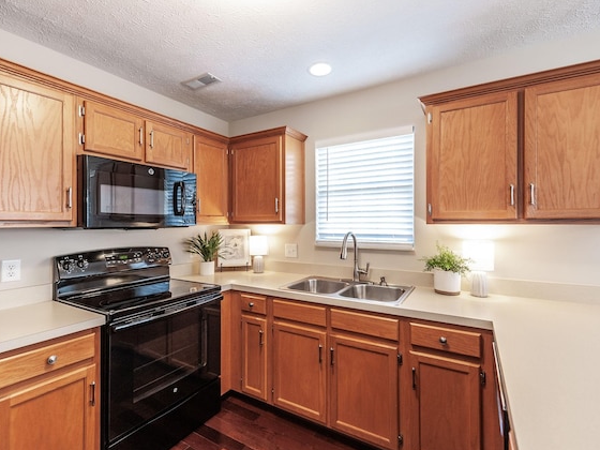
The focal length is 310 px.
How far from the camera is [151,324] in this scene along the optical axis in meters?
1.76

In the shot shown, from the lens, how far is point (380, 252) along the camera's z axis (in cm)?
248

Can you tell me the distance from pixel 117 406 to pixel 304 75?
2.39 meters

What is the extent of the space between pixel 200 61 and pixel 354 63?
1.04 meters

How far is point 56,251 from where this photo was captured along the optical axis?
6.33 ft

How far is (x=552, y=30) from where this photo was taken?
182cm

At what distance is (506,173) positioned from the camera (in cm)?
177

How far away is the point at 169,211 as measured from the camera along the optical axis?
2241 mm

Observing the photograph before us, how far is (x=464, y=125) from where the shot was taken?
1.88 metres

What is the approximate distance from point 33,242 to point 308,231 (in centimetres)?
196

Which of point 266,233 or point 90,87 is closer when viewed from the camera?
point 90,87

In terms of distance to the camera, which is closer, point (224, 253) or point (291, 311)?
point (291, 311)

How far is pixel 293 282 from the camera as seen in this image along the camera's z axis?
248cm

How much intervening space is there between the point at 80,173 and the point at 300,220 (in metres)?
1.67

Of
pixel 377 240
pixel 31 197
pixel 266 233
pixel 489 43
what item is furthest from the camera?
pixel 266 233

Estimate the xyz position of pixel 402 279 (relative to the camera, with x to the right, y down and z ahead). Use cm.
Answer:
(77, 41, 235)

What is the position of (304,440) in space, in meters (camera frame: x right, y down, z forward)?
(0.03, 1.40, 1.99)

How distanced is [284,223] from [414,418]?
1.59 metres

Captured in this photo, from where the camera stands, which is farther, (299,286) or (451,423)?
(299,286)

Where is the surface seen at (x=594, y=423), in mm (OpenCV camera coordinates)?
(683, 462, 735)

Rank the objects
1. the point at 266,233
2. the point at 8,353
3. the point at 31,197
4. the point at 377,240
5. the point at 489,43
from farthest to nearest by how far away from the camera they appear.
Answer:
the point at 266,233 → the point at 377,240 → the point at 489,43 → the point at 31,197 → the point at 8,353

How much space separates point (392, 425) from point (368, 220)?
1425mm

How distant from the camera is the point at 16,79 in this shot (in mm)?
1531
